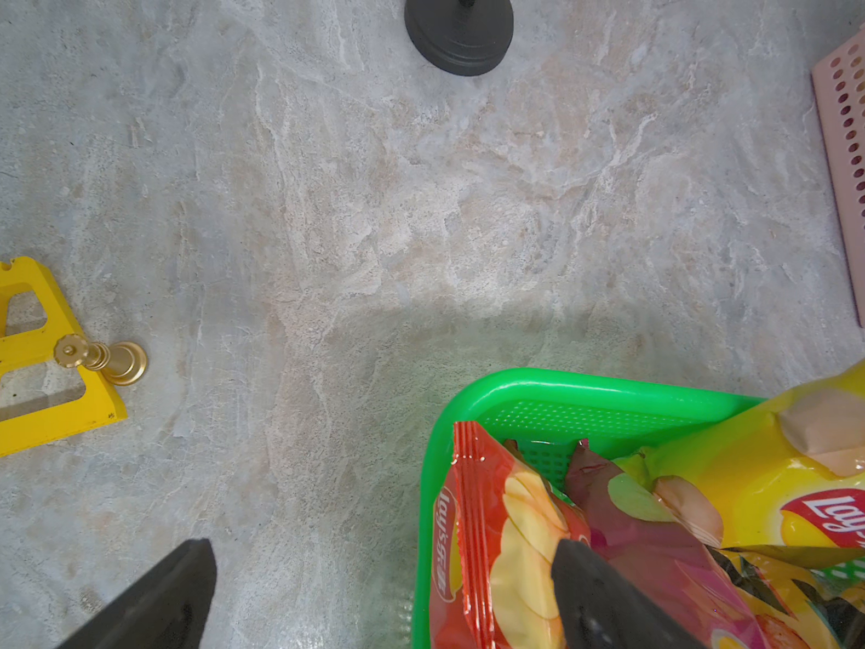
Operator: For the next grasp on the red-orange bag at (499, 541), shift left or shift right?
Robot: I'd say right.
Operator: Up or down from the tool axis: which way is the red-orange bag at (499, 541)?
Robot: Go down.
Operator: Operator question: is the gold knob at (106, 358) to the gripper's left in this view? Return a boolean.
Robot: True
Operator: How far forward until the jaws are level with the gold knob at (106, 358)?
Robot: About 145 mm along the axis.
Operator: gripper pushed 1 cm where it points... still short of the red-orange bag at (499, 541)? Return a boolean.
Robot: True
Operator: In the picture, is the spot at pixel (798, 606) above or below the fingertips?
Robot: The spot at pixel (798, 606) appears below the fingertips in the picture.
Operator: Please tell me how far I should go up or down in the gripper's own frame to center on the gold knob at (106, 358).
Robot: Shift 26 mm down.
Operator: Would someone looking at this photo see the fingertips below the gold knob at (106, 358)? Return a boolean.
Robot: True.
